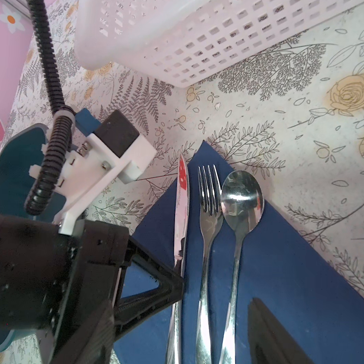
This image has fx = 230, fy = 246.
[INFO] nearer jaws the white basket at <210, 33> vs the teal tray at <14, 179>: The white basket.
